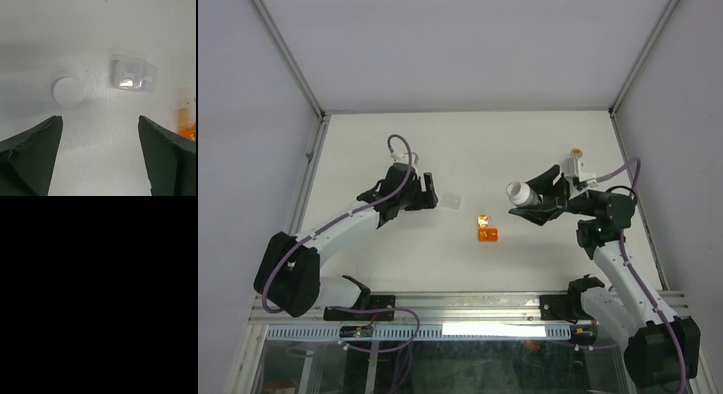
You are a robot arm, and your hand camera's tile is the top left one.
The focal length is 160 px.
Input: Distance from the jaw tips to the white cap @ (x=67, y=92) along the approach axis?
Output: 6.3cm
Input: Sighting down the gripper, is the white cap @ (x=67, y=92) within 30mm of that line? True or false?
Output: false
